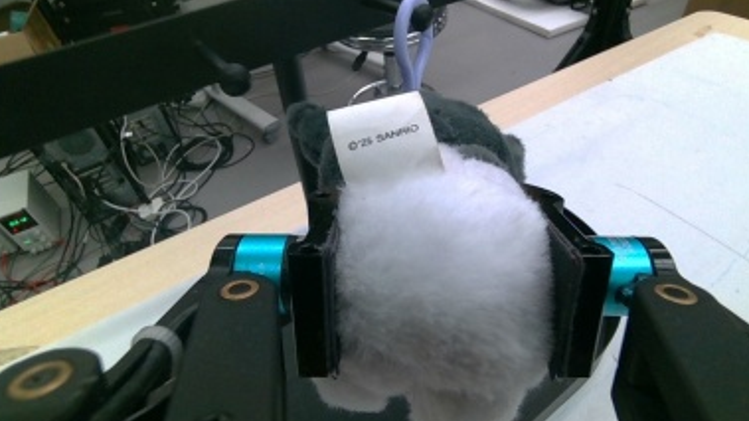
(1) I'd like to know the width of the white sewn-in label at x=382, y=129. I need it in cm. Reply in plain English.
Solution: The real width of the white sewn-in label at x=382, y=129 is roughly 2.0 cm.
(2) Range to the plush toy at x=443, y=267? I need it in cm. Reply in plain English.
Solution: The plush toy at x=443, y=267 has a depth from the camera of 7.6 cm.
